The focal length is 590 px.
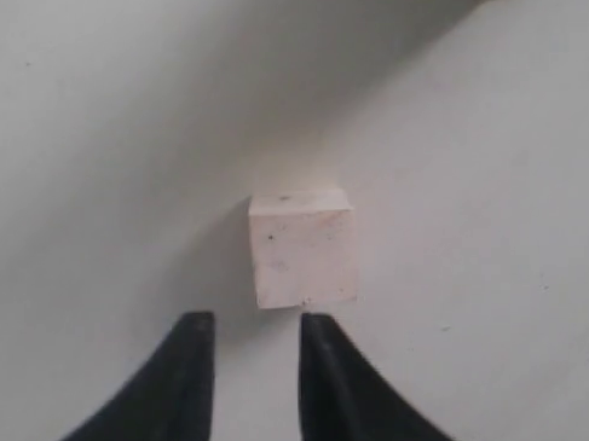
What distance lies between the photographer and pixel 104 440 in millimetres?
72

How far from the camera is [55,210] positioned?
0.864 feet

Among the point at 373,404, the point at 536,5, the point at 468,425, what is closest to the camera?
the point at 373,404

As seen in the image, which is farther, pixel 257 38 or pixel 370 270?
pixel 370 270

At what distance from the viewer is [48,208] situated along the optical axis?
263mm

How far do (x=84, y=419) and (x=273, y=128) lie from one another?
0.630 feet

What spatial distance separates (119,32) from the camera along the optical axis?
0.245 meters

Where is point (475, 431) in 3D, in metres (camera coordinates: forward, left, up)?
(0.295, -0.085, -0.100)

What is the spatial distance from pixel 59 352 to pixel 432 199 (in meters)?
0.187

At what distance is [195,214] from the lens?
26.5 centimetres

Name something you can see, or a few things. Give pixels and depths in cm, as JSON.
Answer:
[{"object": "small cube", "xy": [304, 248], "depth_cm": 22.9}]

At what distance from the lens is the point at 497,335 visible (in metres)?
0.283

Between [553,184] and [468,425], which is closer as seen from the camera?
[553,184]

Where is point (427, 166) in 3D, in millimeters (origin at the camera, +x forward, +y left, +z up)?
(262, -57, 24)

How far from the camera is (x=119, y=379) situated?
3.44 inches

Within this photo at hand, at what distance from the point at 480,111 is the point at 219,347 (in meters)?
0.157

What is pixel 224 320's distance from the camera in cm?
27.8

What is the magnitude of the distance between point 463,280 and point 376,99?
0.299ft
